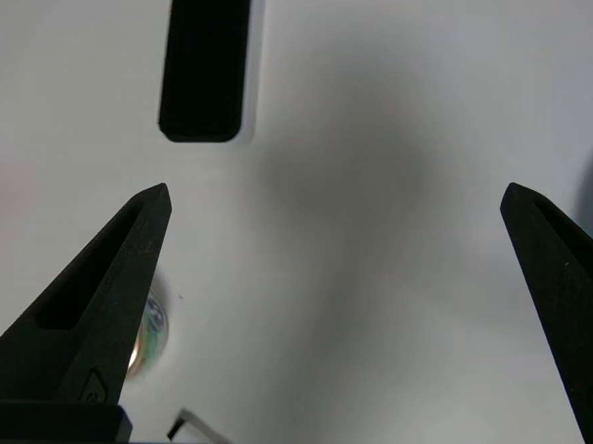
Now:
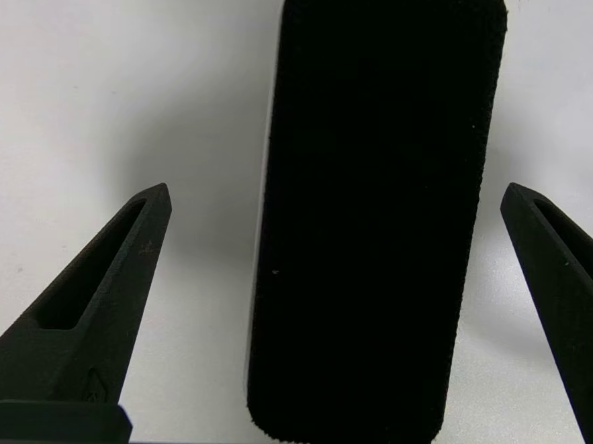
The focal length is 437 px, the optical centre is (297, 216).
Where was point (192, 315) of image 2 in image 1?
[152, 129]
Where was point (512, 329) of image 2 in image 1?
[300, 122]
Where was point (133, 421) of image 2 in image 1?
[122, 181]
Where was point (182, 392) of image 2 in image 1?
[145, 166]
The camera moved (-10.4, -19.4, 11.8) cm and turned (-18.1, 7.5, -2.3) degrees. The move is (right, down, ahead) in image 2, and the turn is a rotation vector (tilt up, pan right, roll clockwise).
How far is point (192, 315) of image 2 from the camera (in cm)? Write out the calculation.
Match in image 1: (152, 129)
Lens distortion: small
Corrected for the turn = (152, 129) rotated by (18.1, -7.5, 2.3) degrees = (68, -49)
Shift in y = -49 - 315 = -364 px
Pixels from centre = -49 - 216 = -265 px
Depth = (focal length × move down - pixels from centre × move ahead) / shift = (437 × (-19.4) - (-265) × 11.8) / (-364) = (-8477.8 - (-3127)) / (-364) = -5350.8 / (-364) = 14.7 cm
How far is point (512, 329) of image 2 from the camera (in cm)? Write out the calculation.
Match in image 1: (300, 122)
Lens distortion: small
Corrected for the turn = (300, 122) rotated by (18.1, -7.5, 2.3) degrees = (246, -41)
Shift in y = -41 - 329 = -370 px
Pixels from centre = -41 - 216 = -257 px
Depth = (focal length × move down - pixels from centre × move ahead) / shift = (437 × (-19.4) - (-257) × 11.8) / (-370) = (-8477.8 - (-3032.6)) / (-370) = -5445.2 / (-370) = 14.7 cm
